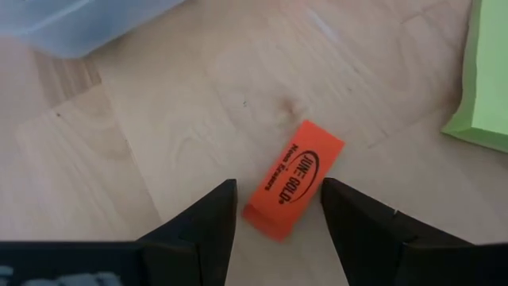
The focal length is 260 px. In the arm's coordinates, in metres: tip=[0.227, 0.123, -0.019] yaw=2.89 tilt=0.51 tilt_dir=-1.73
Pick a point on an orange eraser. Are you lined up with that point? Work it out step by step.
Orange eraser: at (293, 179)
Spot straight below the gripper: (279, 188)
Error right in the image: about 0.005 m
Error up in the image: about 0.003 m
Image right, in the arm's axes = (cos(yaw), sin(yaw)) = (cos(2.89), sin(2.89)) = (-0.969, 0.249)
Image up, in the arm's axes = (-sin(yaw), cos(yaw)) = (-0.249, -0.969)
Move = error right * image right + error up * image up = 0.005 * (-0.969, 0.249) + 0.003 * (-0.249, -0.969) = (-0.006, -0.002) m
Goal = tip + move = (0.227, 0.123) + (-0.006, -0.002) = (0.221, 0.121) m
Length of the move = sqrt((-0.006)^2 + (-0.002)^2) = 0.006 m
Lined up (within 0.02 m)? 0.006 < 0.02, so yes
